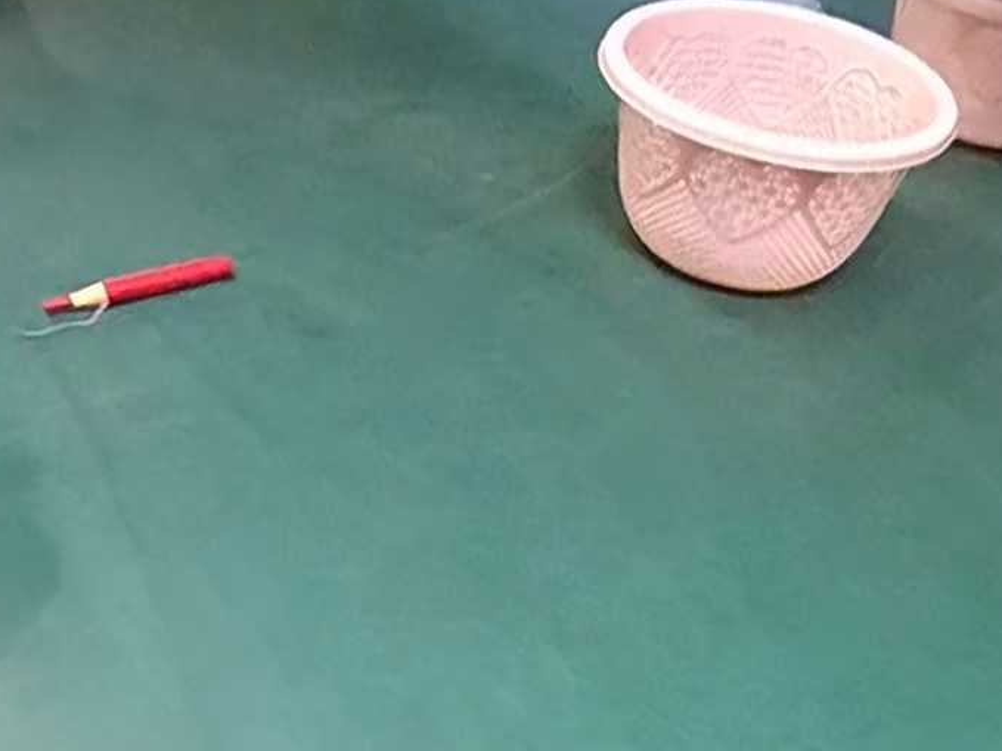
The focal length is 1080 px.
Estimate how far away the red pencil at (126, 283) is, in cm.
43.4
